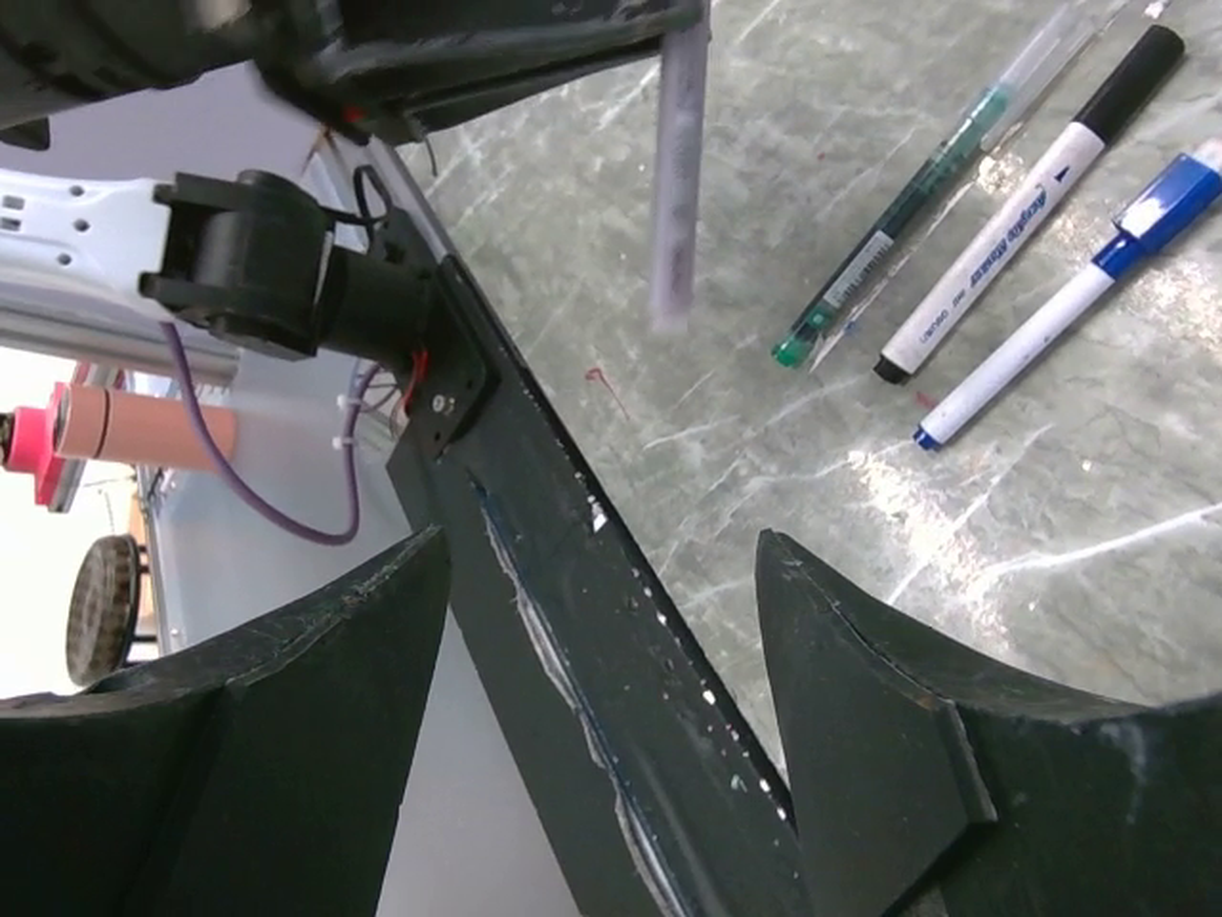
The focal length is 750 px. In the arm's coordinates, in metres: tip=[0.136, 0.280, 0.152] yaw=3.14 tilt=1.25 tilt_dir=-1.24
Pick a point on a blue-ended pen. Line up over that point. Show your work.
Blue-ended pen: at (1186, 190)
Where the gripper would land: (917, 582)
Gap right in the picture ≈ 0.090 m
Gap up in the picture ≈ 0.097 m
Picture right, in the arm's axes = (cos(yaw), sin(yaw)) = (cos(3.14), sin(3.14)) = (-1.000, 0.002)
Picture up, in the arm's axes = (-sin(yaw), cos(yaw)) = (-0.002, -1.000)
Move = gap right · picture right + gap up · picture up = 0.090 · (-1.000, 0.002) + 0.097 · (-0.002, -1.000) = (-0.090, -0.097) m
New position = tip + move = (0.136, 0.280) + (-0.090, -0.097) = (0.046, 0.183) m
Distance to move = √((-0.090)² + (-0.097)²) = 0.132 m
Lined up before moving (within 0.02 m)? 0.132 ≥ 0.02, so no
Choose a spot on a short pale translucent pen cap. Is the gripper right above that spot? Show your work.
Short pale translucent pen cap: at (1066, 29)
Where the gripper would land: (917, 582)
Gap right in the picture ≈ 0.068 m
Gap up in the picture ≈ 0.170 m
Picture right, in the arm's axes = (cos(yaw), sin(yaw)) = (cos(3.14), sin(3.14)) = (-1.000, 0.002)
Picture up, in the arm's axes = (-sin(yaw), cos(yaw)) = (-0.002, -1.000)
Move = gap right · picture right + gap up · picture up = 0.068 · (-1.000, 0.002) + 0.170 · (-0.002, -1.000) = (-0.068, -0.170) m
New position = tip + move = (0.136, 0.280) + (-0.068, -0.170) = (0.068, 0.110) m
Distance to move = √((-0.068)² + (-0.170)²) = 0.183 m
Lined up (within 0.02 m)? 0.183 ≥ 0.02, so no
